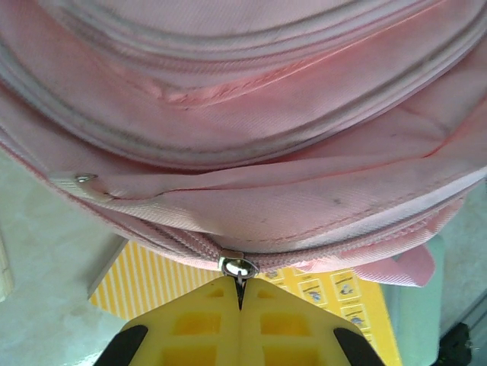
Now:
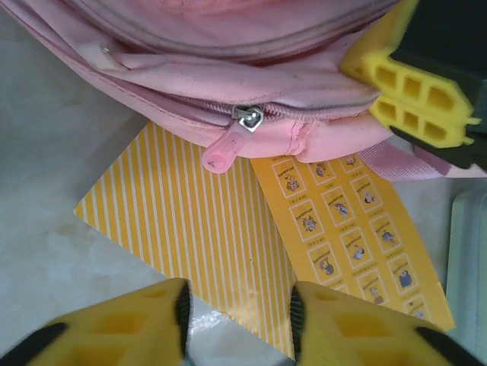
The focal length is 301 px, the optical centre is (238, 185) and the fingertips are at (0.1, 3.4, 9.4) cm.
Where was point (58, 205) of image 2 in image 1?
[70, 292]
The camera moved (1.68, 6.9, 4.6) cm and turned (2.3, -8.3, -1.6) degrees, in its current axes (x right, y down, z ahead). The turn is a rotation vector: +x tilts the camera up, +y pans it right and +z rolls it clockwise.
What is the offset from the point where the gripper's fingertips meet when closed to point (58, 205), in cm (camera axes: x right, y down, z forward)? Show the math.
Same point in image 1: (70, 292)
Lens distortion: small
Corrected for the turn = (70, 292) rotated by (-2.3, 8.3, 1.6) degrees = (119, 294)
Shift in y = 294 - 205 = 89 px
Pixels from centre = 294 - 185 = 109 px
Depth = (focal length * move down - pixels from centre * move ahead) / shift = (301 * 6.9 - 109 * 4.6) / 89 = (2076.9 - 501.4) / 89 = 1575.5 / 89 = 17.7 cm
Right of the camera: about -10.7 cm
Down from the camera: about 1.2 cm
From the fingertips = (right, down, depth) - fingertips = (-10.7, 1.2, 17.7) - (0.1, 3.4, 9.4) = (-10.8, -2.2, 8.3) cm
Would the fingertips close on that exact spot? no
